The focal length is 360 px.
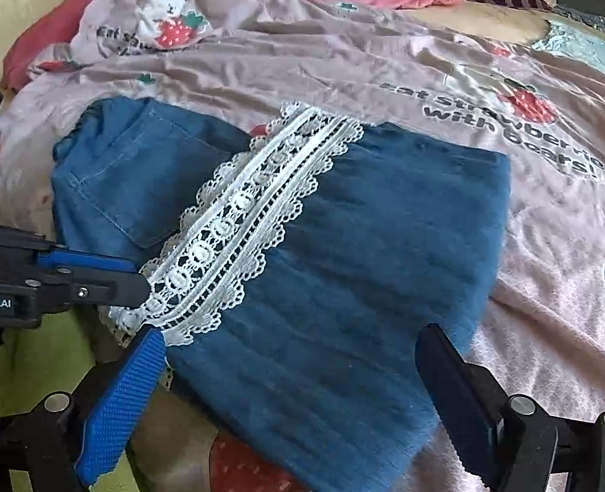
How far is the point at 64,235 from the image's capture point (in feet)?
0.661

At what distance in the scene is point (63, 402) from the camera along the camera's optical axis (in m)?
0.067

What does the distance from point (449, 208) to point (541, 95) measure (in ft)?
1.018

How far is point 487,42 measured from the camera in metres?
0.493

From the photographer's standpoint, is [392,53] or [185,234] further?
[392,53]

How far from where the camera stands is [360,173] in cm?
20.9

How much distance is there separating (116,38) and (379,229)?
608 millimetres

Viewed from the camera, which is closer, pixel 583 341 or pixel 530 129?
pixel 583 341

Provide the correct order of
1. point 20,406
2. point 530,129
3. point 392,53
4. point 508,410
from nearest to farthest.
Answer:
point 508,410 < point 20,406 < point 530,129 < point 392,53

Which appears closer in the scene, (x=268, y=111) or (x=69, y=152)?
(x=69, y=152)

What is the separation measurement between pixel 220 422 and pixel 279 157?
15.6 centimetres

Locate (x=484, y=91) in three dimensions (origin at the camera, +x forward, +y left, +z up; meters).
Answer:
(0.344, -0.206, 0.171)

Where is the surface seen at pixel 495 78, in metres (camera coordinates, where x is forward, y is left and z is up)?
(0.366, -0.241, 0.203)

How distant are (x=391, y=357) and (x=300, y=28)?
1.746ft

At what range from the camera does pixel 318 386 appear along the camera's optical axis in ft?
0.488

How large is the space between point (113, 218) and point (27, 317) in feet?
0.414

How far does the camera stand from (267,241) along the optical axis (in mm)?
191

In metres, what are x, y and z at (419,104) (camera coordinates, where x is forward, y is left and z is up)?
(0.322, -0.115, 0.137)

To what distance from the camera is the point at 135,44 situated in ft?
1.639

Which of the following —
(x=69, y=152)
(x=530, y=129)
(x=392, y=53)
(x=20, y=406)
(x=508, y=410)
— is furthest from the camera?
(x=392, y=53)

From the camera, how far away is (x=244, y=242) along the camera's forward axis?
191mm

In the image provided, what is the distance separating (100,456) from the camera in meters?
0.064

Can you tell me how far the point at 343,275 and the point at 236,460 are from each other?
10.4cm
